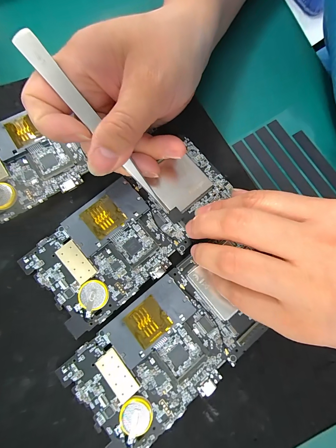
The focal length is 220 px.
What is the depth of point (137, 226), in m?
0.159
